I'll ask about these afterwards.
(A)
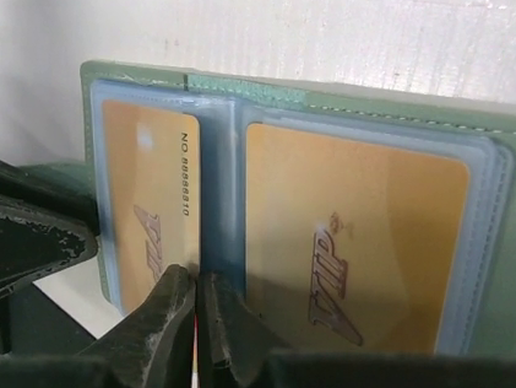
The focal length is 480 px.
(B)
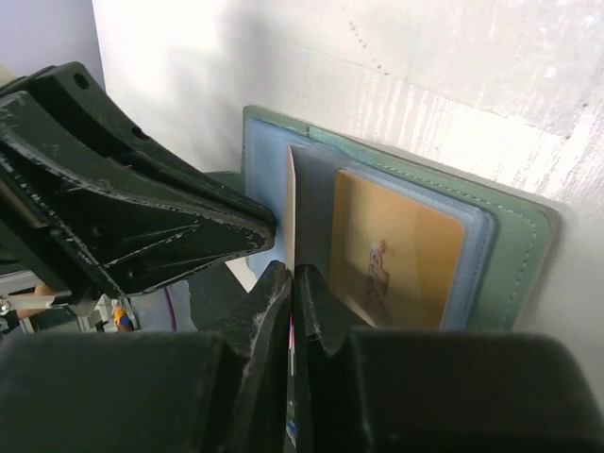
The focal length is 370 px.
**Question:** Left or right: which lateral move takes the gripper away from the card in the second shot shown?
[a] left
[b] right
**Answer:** a

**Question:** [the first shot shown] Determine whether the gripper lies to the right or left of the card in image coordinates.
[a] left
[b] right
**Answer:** a

